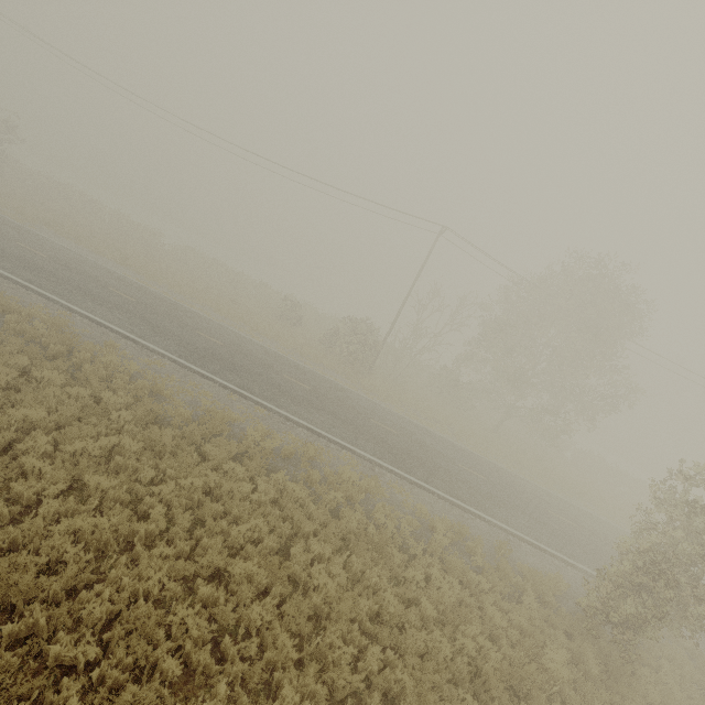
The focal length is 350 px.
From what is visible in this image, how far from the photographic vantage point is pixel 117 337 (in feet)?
46.3

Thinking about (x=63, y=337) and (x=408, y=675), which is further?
(x=63, y=337)

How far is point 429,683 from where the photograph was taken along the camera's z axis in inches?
266

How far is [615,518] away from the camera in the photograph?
2281cm

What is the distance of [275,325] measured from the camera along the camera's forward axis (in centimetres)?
2689

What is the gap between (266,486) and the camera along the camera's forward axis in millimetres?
10031

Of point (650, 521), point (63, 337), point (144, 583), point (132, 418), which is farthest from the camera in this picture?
point (650, 521)

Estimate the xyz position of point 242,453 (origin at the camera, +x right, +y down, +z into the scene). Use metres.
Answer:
(-3.45, 3.17, 11.09)

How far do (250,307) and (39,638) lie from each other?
25422mm

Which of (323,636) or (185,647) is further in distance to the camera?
(323,636)

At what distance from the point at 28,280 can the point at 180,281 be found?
9.93m

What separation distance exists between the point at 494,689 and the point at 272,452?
788cm

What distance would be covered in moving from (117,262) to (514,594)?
91.6 ft

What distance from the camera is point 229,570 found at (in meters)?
6.97

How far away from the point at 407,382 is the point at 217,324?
1594 centimetres

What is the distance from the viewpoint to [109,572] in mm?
6340

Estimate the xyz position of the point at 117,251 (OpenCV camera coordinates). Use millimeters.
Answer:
(-16513, -7077, 24750)

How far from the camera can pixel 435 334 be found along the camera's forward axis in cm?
2697

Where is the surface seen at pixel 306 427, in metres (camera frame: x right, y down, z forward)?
(-1.86, 3.07, 14.32)

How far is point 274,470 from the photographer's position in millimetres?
11031

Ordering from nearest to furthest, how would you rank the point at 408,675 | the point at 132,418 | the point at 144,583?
1. the point at 144,583
2. the point at 408,675
3. the point at 132,418

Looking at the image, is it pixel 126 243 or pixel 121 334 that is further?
pixel 126 243

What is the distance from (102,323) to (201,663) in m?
13.3
